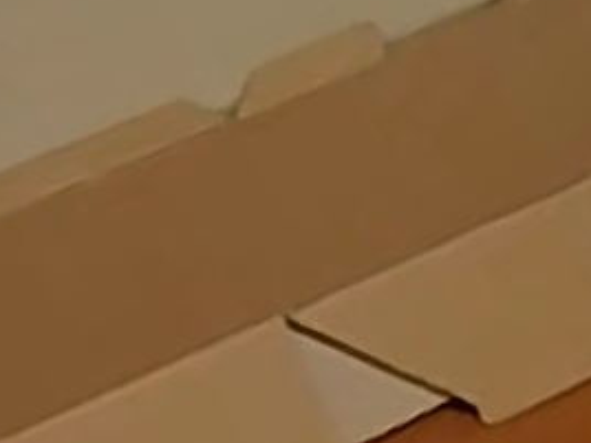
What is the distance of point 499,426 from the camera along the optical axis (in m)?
0.731

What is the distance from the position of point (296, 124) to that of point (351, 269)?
0.255 ft

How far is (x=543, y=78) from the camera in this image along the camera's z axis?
72.5 cm

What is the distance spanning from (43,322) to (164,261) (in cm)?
5.3

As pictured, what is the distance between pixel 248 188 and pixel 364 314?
0.277 ft

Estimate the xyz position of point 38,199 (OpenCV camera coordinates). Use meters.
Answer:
(-0.096, -0.008, 0.648)

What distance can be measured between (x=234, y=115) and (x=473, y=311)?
14.7 centimetres

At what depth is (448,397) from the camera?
2.416ft

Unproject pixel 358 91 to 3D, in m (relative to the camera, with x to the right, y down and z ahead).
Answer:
(0.025, -0.052, 0.690)

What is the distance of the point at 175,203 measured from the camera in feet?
2.217

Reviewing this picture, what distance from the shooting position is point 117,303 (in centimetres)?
69.0

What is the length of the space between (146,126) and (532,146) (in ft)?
0.577

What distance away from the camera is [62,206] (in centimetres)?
65.4

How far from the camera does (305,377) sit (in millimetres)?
724

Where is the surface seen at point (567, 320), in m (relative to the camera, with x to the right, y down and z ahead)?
(0.118, 0.043, 0.748)

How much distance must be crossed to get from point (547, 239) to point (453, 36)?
10.6cm

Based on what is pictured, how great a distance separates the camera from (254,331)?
0.719 m

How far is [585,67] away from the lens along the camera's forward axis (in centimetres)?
73.2
